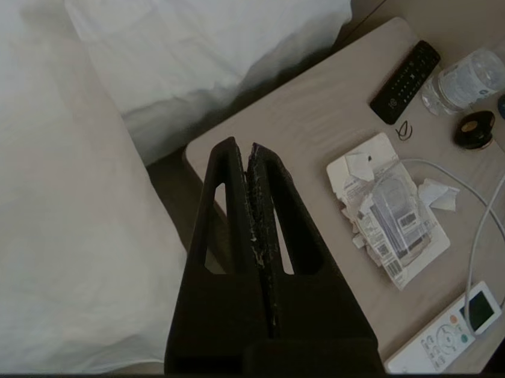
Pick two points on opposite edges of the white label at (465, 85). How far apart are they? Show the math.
Physical size ≈ 6.2 cm
Endpoints: (453, 65), (475, 102)
Size in the image = √((475 - 453)² + (102 - 65)²) = 43 px
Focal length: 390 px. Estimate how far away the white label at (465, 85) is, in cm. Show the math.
Distance from the camera = focal length × physical size / size in the image = 390 × 6.2 / 43 = 56.2 cm
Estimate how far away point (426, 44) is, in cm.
63.5
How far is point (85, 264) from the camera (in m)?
0.298
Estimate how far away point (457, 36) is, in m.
0.622
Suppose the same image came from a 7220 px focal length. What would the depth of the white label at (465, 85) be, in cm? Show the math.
Distance from the camera = focal length × physical size / size in the image = 7220 × 6.2 / 43 = 1041.0 cm
